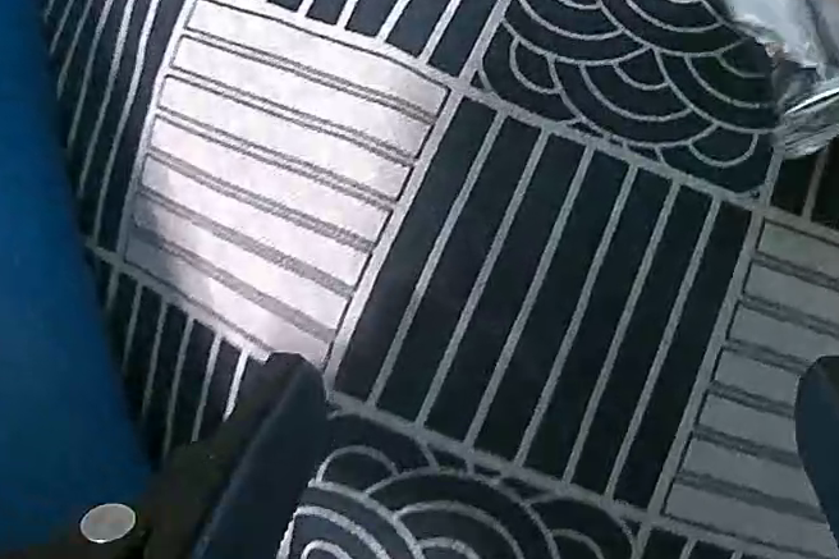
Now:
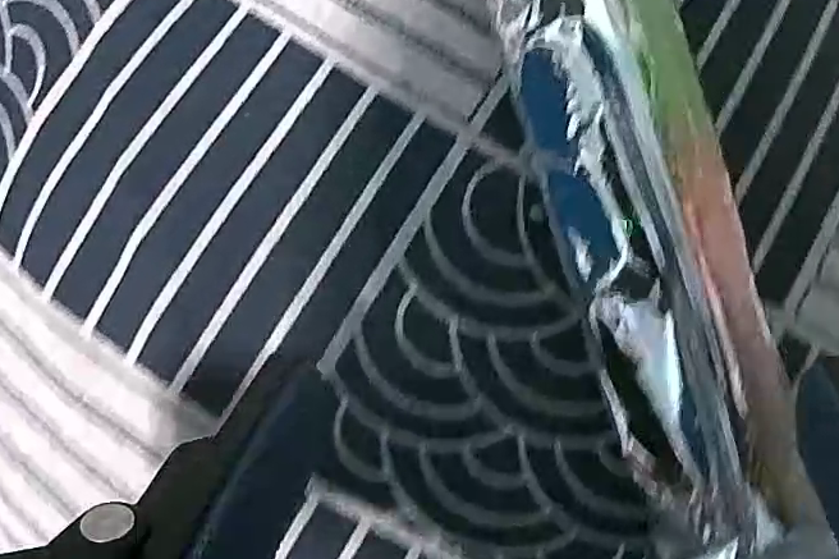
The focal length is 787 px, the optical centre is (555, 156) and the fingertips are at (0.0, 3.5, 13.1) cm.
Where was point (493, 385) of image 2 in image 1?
[627, 15]
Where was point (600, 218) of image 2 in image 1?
out of view
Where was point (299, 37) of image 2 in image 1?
out of view
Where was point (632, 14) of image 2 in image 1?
out of view
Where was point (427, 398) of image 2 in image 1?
[579, 30]
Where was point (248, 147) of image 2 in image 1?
out of view
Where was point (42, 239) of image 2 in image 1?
out of view
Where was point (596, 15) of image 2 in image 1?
out of view
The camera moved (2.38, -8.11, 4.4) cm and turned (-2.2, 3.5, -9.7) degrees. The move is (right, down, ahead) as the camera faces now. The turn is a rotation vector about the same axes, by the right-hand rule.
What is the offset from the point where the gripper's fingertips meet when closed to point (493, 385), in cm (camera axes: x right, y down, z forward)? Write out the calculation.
Same point in image 1: (627, 15)
Lens distortion: small
Without the rotation = (627, 15) rotated by (2.2, -3.5, 9.7) degrees = (605, -5)
Shift in y = -5 - 385 = -390 px
Pixels from centre = -5 - 156 = -161 px
Depth = (focal length * move down - pixels from centre * move ahead) / shift = (787 * (-8.11) - (-161) * 4.4) / (-390) = (-6382.57 - (-708.4)) / (-390) = -5674.17 / (-390) = 14.5 cm
Right of the camera: about -1.2 cm
Down from the camera: about 4.4 cm
Offset = (right, down, depth) - fingertips = (-1.2, 4.4, 14.5) - (0.0, 3.5, 13.1) = (-1.2, 0.9, 1.4) cm
Is that point where the fingertips would close? maybe
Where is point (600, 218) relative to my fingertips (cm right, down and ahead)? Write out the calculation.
Same point in image 1: out of view, so can't triangulate
Depth by eye: about 12.8 cm
Right of the camera = (x - centre x) * depth / focal length = (600 - 555) * 12.8 / 787 = 0.7 cm
Down from the camera = (y - centre y) * depth / focal length = (218 - 156) * 12.8 / 787 = 1.0 cm
Offset = (right, down, depth) - fingertips = (0.7, 1.0, 12.8) - (0.0, 3.5, 13.1) = (0.7, -2.5, -0.3) cm
Is that point where the fingertips would close? no
